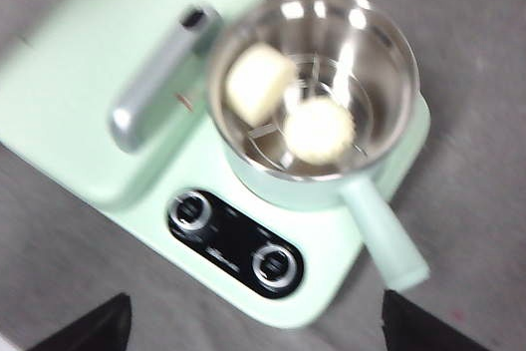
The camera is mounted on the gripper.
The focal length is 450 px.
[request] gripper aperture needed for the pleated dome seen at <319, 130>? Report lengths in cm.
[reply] roughly 5.8 cm
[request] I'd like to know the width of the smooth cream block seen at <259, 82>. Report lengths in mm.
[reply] roughly 49 mm
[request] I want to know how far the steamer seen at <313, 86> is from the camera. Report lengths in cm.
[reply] roughly 38.2 cm
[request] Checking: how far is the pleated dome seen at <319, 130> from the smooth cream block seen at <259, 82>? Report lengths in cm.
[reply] roughly 6.0 cm
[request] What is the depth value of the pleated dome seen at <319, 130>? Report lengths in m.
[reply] roughly 0.341 m
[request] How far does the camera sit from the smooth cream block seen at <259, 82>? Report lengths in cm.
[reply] roughly 34.9 cm
